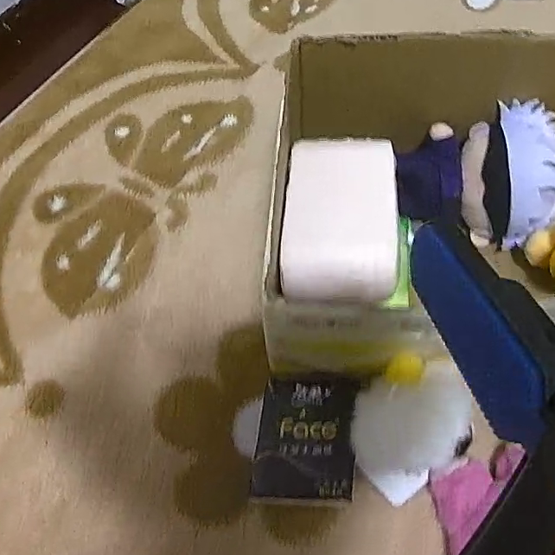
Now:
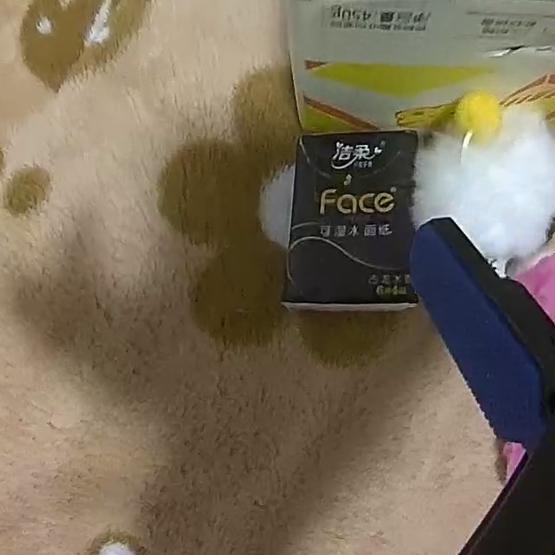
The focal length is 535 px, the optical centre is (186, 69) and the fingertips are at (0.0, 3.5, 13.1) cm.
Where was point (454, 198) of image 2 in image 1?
[382, 428]
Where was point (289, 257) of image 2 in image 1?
[253, 466]
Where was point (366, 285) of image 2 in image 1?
[312, 488]
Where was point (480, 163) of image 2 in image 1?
[403, 404]
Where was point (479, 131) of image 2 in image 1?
[404, 382]
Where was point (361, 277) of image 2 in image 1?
[308, 483]
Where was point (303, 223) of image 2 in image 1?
[266, 442]
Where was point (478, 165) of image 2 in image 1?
[402, 405]
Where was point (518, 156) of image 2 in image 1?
[433, 399]
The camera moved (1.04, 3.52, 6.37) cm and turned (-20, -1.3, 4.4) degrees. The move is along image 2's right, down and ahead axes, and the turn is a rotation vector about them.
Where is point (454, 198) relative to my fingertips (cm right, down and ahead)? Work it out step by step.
Match in image 1: (382, 428)
Lens distortion: too large to triangulate
Depth by eye ≈ 14.7 cm
Right of the camera ≈ 8.3 cm
Down from the camera ≈ 4.0 cm
Offset = (right, down, depth) − fingertips = (8.3, 4.0, 14.7) − (0.0, 3.5, 13.1) = (8.3, 0.5, 1.6) cm
Between the fingers? no
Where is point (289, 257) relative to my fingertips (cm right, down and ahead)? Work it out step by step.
Match in image 1: (253, 466)
Lens distortion: too large to triangulate
Depth by eye ≈ 17.7 cm
Right of the camera ≈ 3.6 cm
Down from the camera ≈ 6.6 cm
Offset = (right, down, depth) − fingertips = (3.6, 6.6, 17.7) − (0.0, 3.5, 13.1) = (3.6, 3.1, 4.6) cm
Between the fingers? no
